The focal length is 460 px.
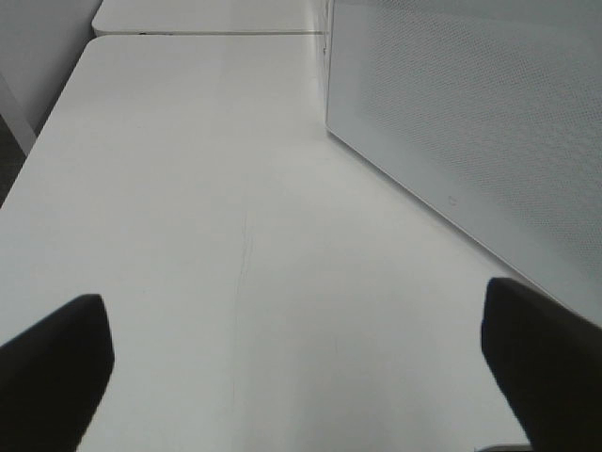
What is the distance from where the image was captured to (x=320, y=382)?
14.18 inches

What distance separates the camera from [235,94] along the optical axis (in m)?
0.61

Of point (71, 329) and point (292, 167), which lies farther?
point (292, 167)

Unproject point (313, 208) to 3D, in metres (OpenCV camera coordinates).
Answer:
(0.015, 0.003, 0.478)

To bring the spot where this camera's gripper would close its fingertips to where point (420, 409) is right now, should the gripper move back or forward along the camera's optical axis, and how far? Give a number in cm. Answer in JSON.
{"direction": "forward", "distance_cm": 22.7}

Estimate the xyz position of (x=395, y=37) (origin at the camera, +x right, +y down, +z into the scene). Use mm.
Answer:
(80, -141, 390)

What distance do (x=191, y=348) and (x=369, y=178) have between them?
25.3cm

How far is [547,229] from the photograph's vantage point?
0.36m

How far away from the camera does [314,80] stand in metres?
0.62

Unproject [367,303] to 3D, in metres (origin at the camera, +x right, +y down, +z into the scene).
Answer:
(0.059, 0.086, 0.405)

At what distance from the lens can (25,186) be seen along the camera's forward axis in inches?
19.69

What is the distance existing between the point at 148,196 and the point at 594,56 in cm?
40.3

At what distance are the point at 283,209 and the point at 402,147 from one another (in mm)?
133

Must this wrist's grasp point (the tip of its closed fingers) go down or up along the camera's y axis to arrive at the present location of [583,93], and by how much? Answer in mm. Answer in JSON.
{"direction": "up", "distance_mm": 101}

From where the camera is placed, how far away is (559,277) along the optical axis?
383 mm

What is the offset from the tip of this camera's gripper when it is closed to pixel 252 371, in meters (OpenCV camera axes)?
(-0.037, 0.099, 0.246)

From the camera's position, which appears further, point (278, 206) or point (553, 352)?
point (278, 206)

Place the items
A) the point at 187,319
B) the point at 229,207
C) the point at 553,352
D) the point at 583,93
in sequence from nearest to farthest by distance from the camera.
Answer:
1. the point at 553,352
2. the point at 583,93
3. the point at 187,319
4. the point at 229,207

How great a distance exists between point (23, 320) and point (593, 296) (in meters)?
0.46

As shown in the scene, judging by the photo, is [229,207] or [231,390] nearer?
[231,390]

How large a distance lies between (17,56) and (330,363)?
49.6 cm

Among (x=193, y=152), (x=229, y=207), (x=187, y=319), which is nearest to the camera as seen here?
(x=187, y=319)

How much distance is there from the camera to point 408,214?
47.1cm

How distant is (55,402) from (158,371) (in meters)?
0.29

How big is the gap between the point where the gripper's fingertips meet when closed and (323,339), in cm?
27.5

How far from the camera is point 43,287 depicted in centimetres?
41.7

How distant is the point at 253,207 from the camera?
1.569 ft
